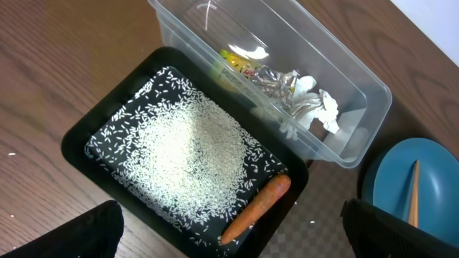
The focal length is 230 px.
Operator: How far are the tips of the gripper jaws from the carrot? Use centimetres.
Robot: 23.5 cm from the fingertips.
